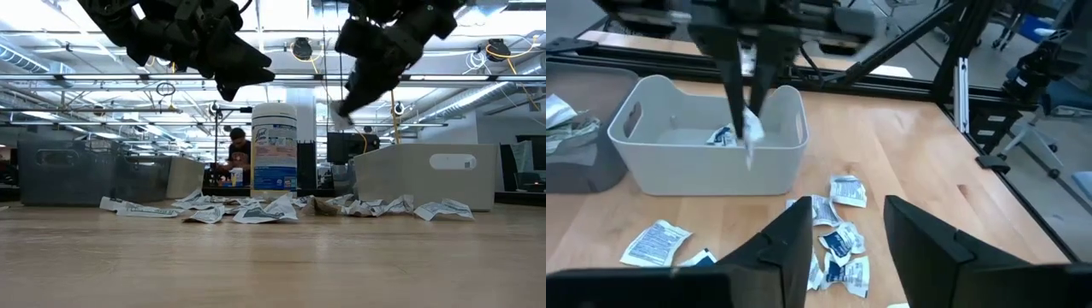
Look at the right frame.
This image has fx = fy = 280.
The tool-frame vertical offset from the gripper line to the small white packet at <751, 130> comes out to 0.6 centimetres up.
The remaining forward travel before the fingers are even with the small white packet at <751, 130> is 9.8 centimetres.
Relative to the jaws, the side-to-side position of the small white packet at <751, 130> is 6.1 centimetres to the left.
